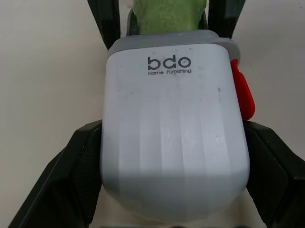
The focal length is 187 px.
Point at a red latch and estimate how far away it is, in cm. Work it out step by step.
Position in the image: (242, 92)
Endpoints: (237, 59), (249, 119)
Size in the image = √((249 - 237)² + (119 - 59)²) = 61 px
True size ≈ 3.0 cm
Distance = focal length · true size / size in the image = 187 · 3.0 / 61 = 9.2 cm
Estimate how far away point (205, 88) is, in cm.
7.5
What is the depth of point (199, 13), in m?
0.103
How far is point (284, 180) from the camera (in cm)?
5.7
